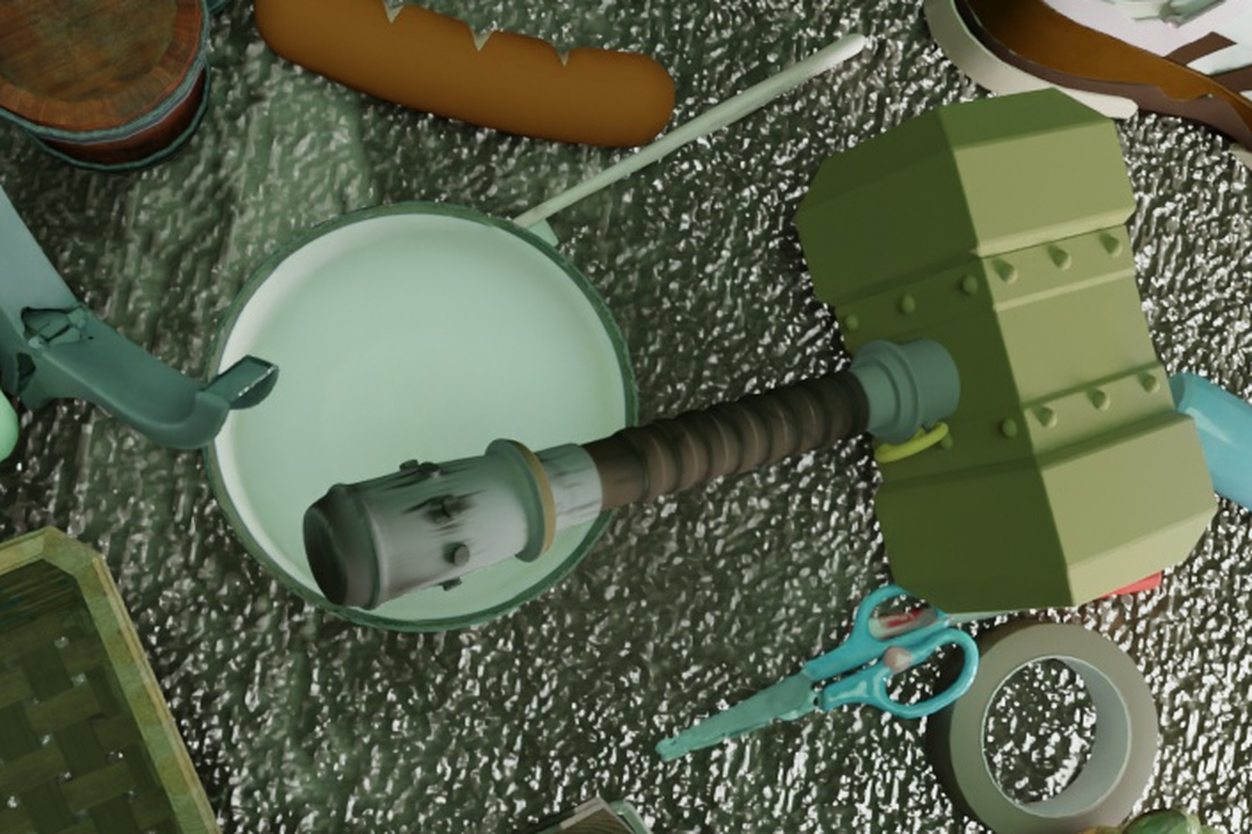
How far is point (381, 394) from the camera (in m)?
0.574
